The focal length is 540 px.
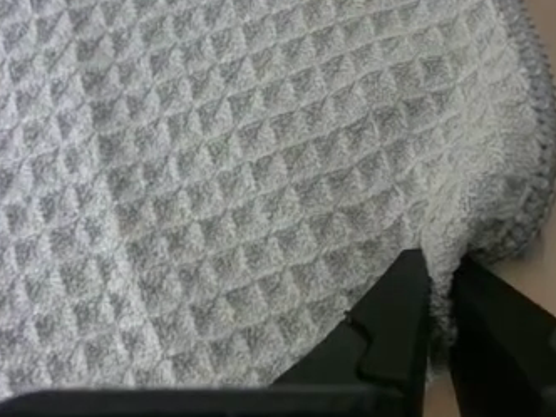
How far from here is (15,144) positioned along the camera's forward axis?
117 millimetres

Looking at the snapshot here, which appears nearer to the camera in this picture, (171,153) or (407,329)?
(407,329)

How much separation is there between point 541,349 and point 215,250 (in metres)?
0.06

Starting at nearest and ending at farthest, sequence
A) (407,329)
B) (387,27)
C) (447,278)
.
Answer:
(407,329), (447,278), (387,27)

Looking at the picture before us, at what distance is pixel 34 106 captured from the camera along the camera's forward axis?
0.387ft

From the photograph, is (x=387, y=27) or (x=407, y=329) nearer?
(x=407, y=329)

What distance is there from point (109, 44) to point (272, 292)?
62 millimetres

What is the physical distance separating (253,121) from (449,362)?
61 millimetres

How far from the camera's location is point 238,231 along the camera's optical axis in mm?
109

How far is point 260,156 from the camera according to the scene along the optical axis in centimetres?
11.2

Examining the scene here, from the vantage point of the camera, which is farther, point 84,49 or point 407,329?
point 84,49

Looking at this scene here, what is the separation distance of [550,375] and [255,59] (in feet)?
0.28

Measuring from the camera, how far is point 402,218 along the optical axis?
0.11 meters

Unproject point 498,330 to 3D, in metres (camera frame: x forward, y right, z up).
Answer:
(0.068, 0.029, -0.016)

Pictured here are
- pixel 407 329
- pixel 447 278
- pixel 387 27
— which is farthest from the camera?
pixel 387 27

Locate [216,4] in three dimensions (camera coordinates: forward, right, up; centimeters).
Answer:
(12.1, -1.3, 4.5)

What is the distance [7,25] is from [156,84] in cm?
3.3

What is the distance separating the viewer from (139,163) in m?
0.11

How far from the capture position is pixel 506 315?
0.238ft

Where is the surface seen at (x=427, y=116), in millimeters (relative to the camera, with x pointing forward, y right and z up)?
(108, 31, 19)

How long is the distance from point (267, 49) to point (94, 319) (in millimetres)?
63

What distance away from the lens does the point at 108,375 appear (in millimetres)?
105

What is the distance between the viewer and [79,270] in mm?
109
